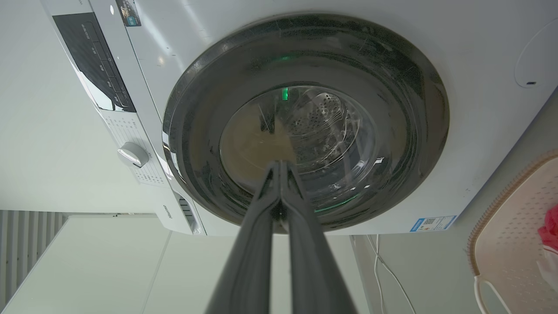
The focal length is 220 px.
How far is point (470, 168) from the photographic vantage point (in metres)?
0.440

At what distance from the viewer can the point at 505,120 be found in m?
0.369

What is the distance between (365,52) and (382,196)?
283 millimetres

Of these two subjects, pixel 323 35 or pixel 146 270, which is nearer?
pixel 323 35

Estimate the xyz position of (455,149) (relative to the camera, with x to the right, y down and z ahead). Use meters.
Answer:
(0.342, -0.013, 0.406)

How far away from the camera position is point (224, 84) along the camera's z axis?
0.303 meters

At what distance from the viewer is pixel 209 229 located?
1.870ft

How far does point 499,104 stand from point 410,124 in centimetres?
17.4

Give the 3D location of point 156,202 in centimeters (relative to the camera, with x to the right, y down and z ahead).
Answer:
(-29.4, 11.1, 51.6)

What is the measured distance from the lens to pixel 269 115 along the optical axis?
387mm

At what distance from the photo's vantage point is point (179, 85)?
0.306m

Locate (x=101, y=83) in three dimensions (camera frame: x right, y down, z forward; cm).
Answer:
(-31.6, -13.0, 37.3)

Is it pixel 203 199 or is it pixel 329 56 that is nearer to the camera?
pixel 329 56

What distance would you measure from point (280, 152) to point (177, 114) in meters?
0.208

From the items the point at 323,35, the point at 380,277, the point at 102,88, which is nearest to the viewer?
the point at 323,35

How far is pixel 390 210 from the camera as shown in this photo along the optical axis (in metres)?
0.517

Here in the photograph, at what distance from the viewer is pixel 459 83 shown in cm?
32.3

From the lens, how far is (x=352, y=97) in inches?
12.44

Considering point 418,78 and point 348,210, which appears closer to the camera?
point 418,78

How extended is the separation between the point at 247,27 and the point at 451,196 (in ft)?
1.848

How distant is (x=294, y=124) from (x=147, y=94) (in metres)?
0.265

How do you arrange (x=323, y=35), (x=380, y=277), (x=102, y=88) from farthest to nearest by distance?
1. (x=380, y=277)
2. (x=102, y=88)
3. (x=323, y=35)

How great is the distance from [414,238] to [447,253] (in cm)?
15.8
